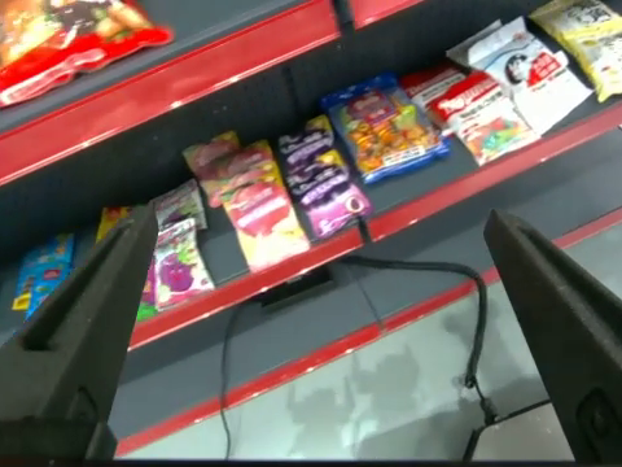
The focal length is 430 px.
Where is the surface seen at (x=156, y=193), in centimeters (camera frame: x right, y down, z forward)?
(-33.0, -8.3, 89.9)

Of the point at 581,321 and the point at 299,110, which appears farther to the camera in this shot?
the point at 299,110

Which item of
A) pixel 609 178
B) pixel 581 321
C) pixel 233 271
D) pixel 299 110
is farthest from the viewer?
pixel 609 178

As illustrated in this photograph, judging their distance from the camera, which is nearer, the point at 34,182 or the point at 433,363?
the point at 34,182

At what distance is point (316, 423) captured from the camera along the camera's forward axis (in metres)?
1.045

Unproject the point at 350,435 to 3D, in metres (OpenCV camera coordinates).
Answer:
(0.096, 0.490, 1.029)

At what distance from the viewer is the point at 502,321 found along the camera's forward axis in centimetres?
112.4

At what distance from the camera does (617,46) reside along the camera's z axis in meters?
0.841

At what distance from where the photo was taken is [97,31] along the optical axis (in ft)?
1.270

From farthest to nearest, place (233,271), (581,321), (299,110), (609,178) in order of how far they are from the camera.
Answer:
(609,178)
(299,110)
(233,271)
(581,321)

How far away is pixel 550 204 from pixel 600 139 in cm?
26.9

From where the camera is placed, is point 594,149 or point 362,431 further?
point 594,149

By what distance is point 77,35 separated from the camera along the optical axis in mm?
385

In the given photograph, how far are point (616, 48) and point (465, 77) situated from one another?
282 millimetres

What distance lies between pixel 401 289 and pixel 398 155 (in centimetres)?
44.2

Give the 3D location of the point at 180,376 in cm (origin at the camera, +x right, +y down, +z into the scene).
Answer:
(-32.9, 36.4, 106.0)

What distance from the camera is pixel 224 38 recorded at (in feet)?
1.304

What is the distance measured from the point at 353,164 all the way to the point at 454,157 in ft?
0.595

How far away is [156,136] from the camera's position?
31.67 inches

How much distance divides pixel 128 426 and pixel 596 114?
120.4 centimetres

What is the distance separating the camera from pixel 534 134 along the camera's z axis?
2.573 feet

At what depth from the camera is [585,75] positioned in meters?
0.837

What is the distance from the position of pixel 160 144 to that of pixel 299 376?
2.176ft
